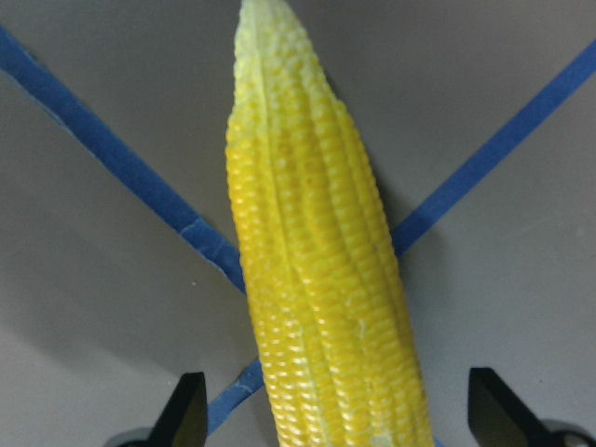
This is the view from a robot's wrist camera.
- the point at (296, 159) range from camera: 0.119 meters
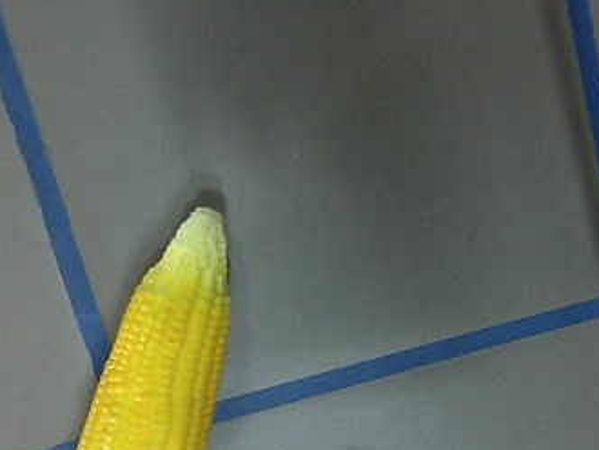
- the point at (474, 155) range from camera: 0.336 meters
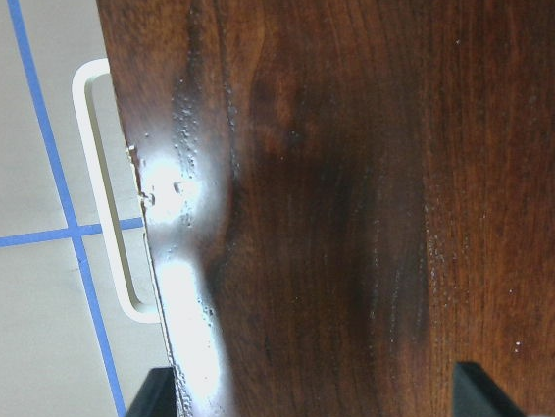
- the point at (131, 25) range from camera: 0.210 meters
